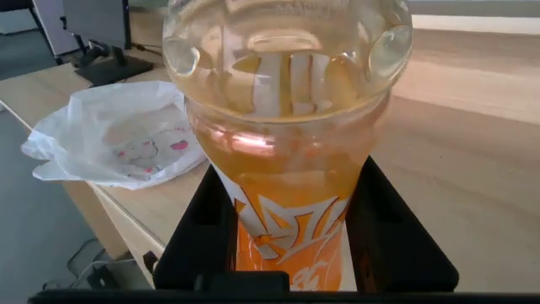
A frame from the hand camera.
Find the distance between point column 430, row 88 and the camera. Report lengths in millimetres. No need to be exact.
about 491 millimetres
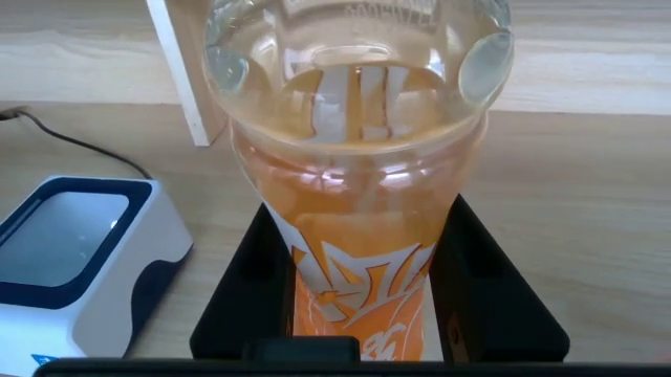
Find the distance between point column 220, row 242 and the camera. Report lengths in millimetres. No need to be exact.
about 266 millimetres
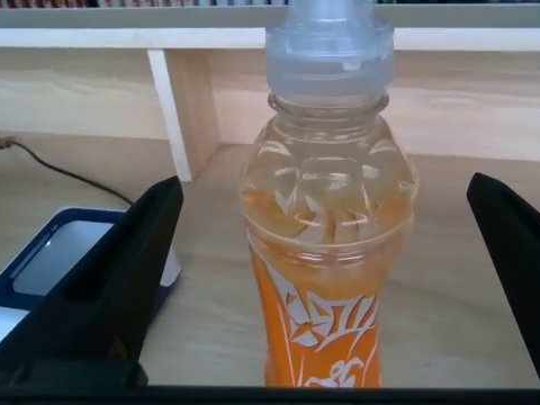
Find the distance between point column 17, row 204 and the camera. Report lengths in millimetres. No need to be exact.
about 432 millimetres
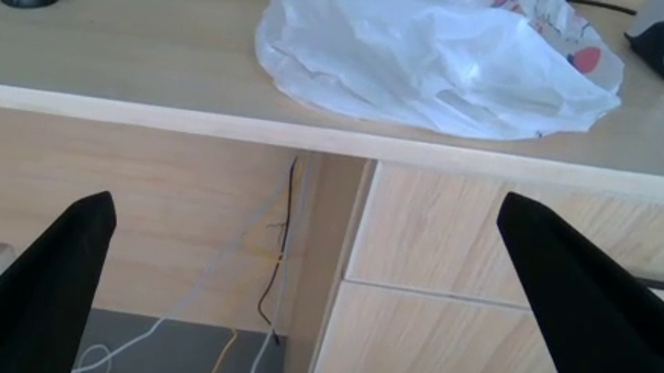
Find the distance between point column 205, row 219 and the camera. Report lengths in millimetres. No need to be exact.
about 1032 millimetres
